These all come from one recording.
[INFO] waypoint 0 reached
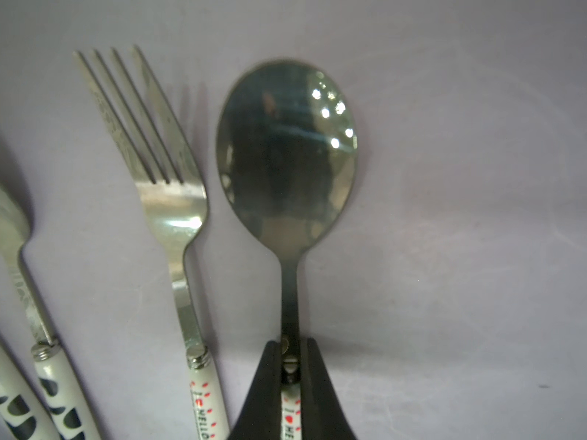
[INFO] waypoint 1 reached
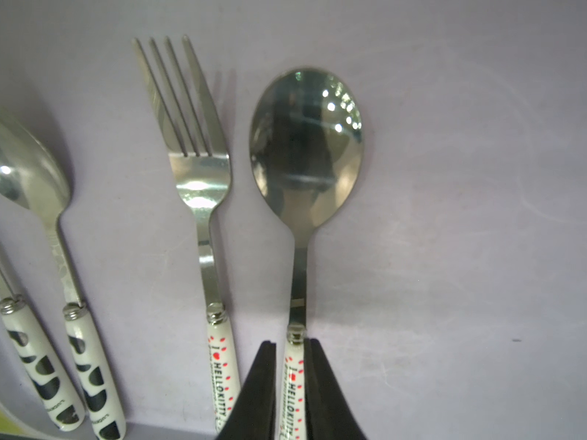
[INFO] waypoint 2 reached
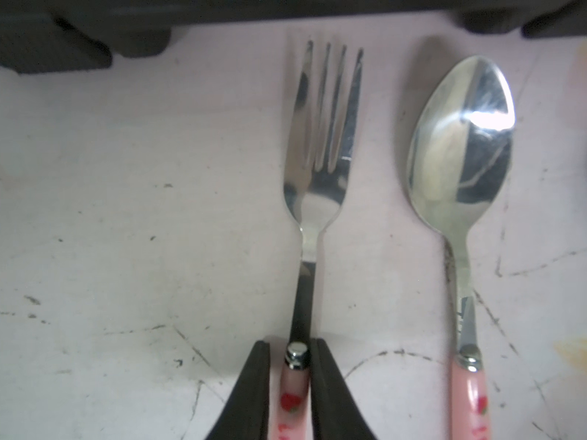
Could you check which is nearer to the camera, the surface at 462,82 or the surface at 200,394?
the surface at 462,82
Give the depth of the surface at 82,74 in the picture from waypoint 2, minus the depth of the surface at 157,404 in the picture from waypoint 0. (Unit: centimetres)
-4.2 cm
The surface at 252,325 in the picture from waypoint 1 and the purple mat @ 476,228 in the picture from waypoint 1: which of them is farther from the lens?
the surface at 252,325 in the picture from waypoint 1
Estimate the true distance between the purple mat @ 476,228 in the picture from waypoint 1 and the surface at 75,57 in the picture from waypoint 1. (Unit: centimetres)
approximately 15.2 cm
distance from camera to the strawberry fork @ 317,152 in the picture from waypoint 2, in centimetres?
approximately 8.5 cm
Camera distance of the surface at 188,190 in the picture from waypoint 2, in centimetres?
approximately 8.6 cm
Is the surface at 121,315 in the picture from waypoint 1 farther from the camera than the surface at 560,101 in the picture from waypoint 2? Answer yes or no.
yes
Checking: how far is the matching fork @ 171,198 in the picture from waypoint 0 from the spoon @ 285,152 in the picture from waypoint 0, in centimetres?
approximately 4.1 cm
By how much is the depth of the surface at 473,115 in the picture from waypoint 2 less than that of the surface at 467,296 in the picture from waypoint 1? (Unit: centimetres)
2.2 cm
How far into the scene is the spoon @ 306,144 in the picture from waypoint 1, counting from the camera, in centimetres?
approximately 8.1 cm
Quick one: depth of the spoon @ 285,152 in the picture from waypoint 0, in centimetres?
approximately 6.8 cm
